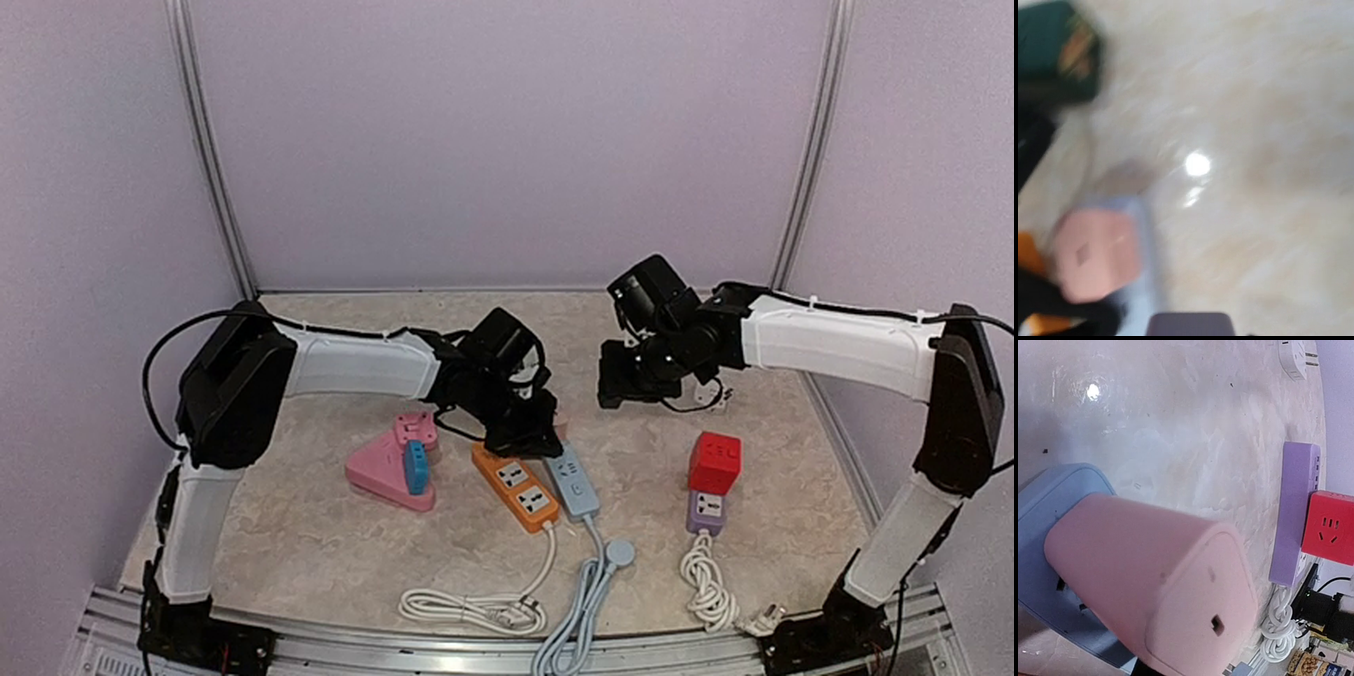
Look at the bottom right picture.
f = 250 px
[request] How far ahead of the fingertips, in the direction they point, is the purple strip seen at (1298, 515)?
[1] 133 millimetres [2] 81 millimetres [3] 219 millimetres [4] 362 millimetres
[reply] [1]
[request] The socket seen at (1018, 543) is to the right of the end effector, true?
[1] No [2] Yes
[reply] [1]
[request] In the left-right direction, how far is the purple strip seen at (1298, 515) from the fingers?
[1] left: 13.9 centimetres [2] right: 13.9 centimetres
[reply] [2]
